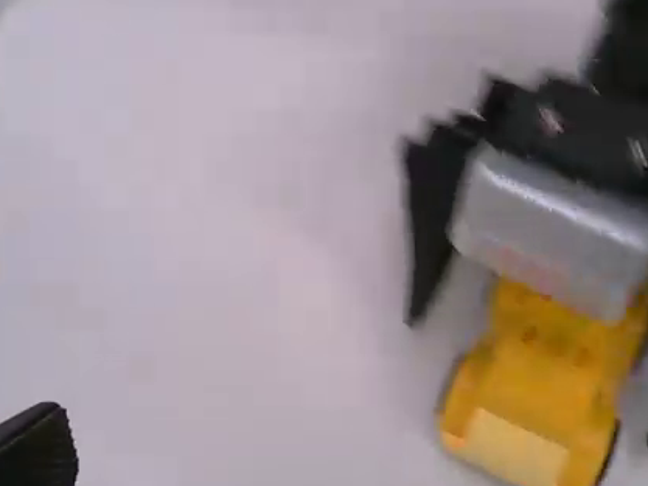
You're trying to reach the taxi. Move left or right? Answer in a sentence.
The lateral correction needed for the taxi is to the right.
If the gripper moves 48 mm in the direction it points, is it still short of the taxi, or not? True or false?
True
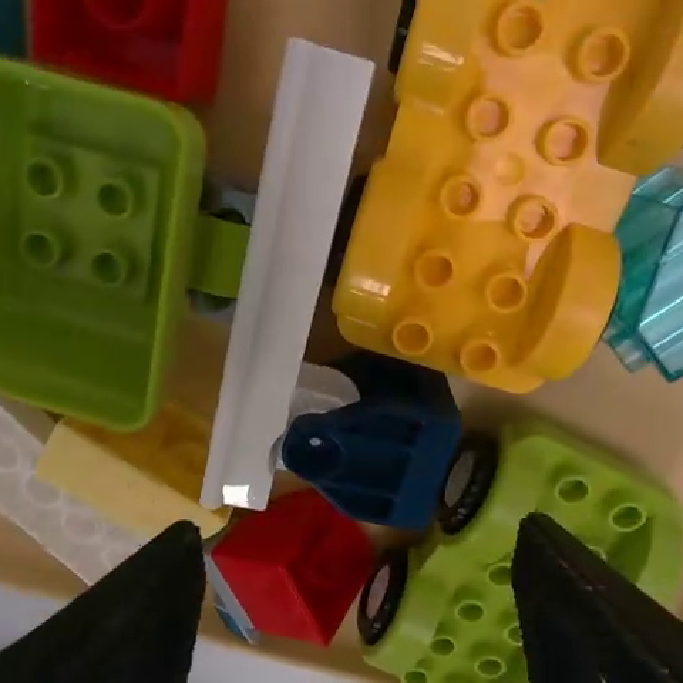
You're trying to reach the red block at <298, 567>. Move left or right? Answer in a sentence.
The lateral correction needed for the red block at <298, 567> is to the left.
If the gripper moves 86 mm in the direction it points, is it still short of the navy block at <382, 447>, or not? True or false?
False
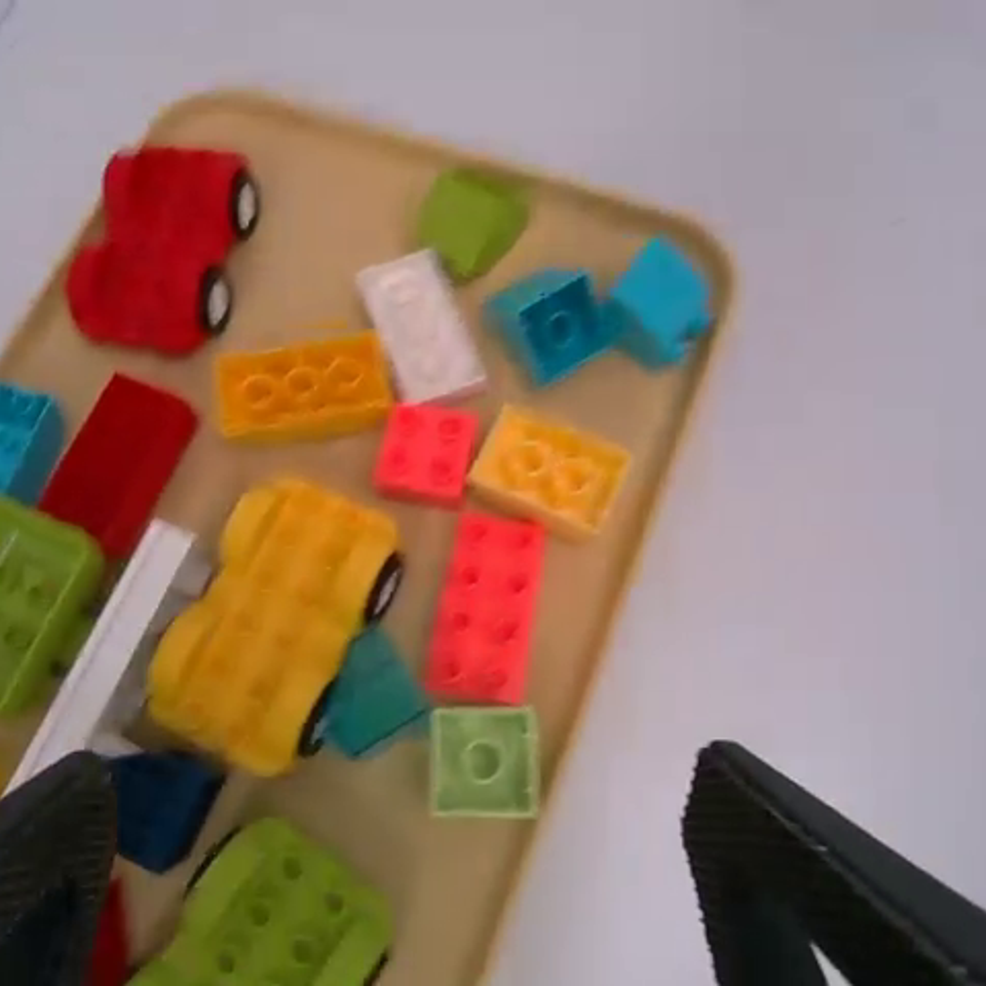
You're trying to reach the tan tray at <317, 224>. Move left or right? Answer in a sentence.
The lateral correction needed for the tan tray at <317, 224> is to the left.
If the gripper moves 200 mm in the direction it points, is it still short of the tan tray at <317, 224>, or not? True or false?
True
